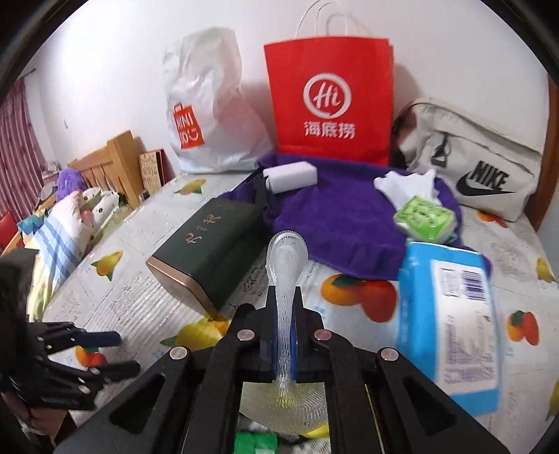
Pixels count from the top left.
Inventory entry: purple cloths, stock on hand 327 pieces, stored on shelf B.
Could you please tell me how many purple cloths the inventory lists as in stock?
The inventory lists 327 pieces in stock.
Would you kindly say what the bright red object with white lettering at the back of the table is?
A shopping bag
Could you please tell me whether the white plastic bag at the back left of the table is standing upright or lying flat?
The white plastic bag is standing upright.
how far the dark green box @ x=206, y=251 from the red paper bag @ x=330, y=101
32.1 centimeters
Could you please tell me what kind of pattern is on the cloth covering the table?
The tablecloth has a pattern of colourful fruit on a pale background.
